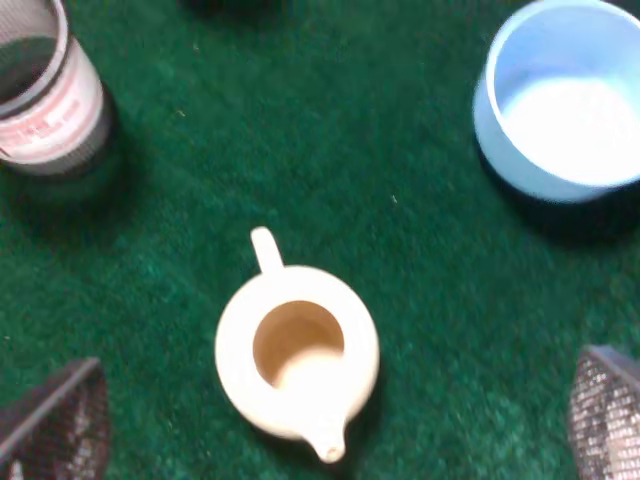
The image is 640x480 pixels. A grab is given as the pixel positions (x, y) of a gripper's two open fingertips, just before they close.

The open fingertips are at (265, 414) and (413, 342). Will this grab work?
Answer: No

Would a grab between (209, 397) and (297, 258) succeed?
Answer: Yes

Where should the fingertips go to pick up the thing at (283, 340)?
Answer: [[243, 276], [388, 344]]

